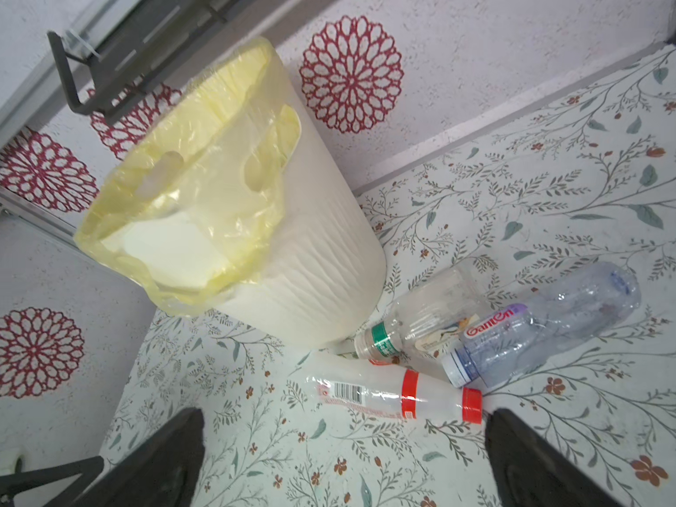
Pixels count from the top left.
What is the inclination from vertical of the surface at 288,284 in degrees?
roughly 5°
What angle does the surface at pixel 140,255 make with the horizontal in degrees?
roughly 86°
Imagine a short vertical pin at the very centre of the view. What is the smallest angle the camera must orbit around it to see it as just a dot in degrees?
roughly 49°
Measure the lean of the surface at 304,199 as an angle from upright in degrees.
roughly 7°
